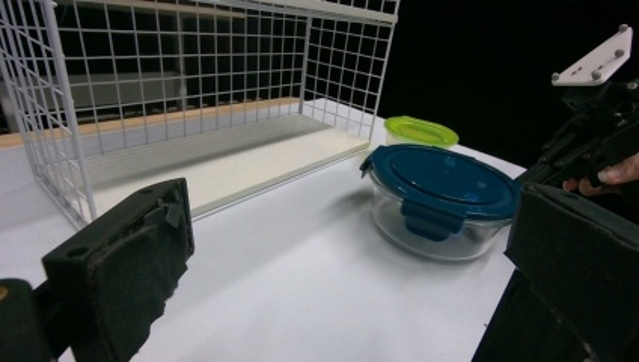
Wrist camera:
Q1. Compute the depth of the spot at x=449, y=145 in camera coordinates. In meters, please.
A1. Estimated at 0.426 m.

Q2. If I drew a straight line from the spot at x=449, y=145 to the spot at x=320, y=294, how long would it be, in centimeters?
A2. roughly 27.7 cm

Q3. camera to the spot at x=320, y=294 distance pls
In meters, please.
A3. 0.252 m, roughly.

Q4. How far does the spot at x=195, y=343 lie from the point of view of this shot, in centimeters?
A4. 20.4 cm, roughly.

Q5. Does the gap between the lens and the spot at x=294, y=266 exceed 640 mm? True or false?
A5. False.

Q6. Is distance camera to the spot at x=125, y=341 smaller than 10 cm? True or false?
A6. True.

